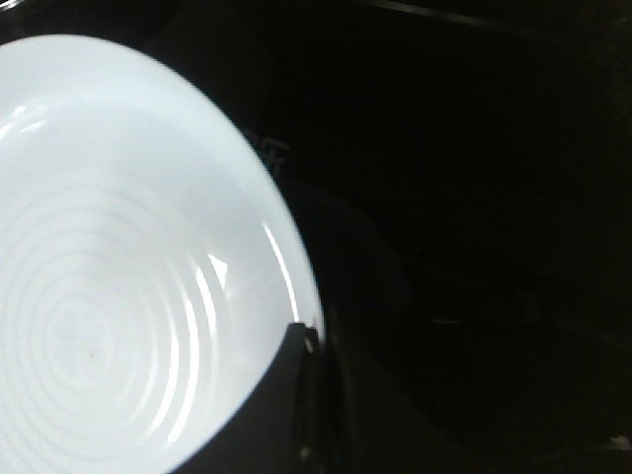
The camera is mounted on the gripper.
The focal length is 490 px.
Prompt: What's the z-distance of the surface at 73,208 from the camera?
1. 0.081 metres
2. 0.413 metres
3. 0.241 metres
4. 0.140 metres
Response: 4

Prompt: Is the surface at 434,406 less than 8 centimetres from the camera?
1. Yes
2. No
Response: 2

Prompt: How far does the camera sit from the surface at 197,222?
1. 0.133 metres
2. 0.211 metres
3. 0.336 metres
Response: 1

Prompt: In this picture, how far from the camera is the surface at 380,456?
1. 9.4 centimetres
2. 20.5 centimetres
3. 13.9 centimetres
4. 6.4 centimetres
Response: 4

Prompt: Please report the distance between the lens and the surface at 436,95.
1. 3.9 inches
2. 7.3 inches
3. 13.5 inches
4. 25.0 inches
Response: 2

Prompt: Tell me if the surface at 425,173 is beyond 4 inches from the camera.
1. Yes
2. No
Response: 1

